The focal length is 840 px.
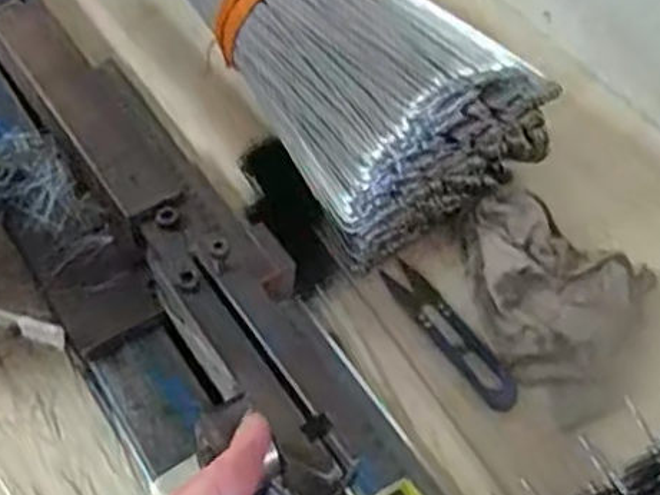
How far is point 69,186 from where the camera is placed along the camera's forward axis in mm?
517

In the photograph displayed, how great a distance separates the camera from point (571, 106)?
2.168 ft

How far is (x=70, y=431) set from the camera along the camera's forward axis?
49.0cm

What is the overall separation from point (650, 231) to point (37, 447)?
42.0cm

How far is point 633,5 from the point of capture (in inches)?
23.16

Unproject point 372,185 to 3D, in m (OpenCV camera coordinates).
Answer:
(0.025, -0.037, 0.497)

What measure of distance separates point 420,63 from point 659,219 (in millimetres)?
221

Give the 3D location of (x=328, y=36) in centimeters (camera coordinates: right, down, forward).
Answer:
(-0.1, -13.6, 53.8)

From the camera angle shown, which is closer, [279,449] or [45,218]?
[279,449]

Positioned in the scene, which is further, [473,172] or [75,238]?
[473,172]

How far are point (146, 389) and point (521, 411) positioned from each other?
8.57 inches

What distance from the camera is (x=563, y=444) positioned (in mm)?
491

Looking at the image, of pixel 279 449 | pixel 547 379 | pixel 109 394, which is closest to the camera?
pixel 279 449

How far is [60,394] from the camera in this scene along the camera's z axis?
49.4 centimetres

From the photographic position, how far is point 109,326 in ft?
1.53

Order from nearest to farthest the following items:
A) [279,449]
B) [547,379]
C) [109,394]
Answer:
[279,449]
[109,394]
[547,379]

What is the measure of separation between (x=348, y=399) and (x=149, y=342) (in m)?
0.12

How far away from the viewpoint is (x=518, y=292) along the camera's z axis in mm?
528

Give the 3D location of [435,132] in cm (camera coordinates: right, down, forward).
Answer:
(6.2, -6.7, 48.9)

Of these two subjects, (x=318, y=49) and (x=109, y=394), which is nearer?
(x=109, y=394)

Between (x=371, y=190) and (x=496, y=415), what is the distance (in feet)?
0.50

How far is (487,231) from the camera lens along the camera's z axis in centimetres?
53.1

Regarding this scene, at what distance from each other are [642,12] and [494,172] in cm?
15.9
